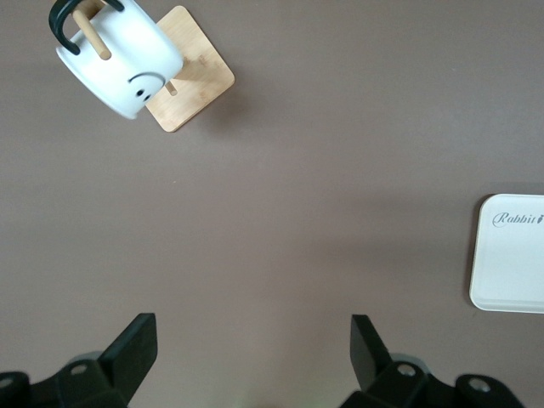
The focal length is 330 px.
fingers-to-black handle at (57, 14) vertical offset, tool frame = 0.22 m up
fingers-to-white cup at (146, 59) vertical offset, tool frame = 0.19 m up
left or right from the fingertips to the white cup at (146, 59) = left
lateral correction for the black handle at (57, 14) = left
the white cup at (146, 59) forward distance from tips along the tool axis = 0.17 m
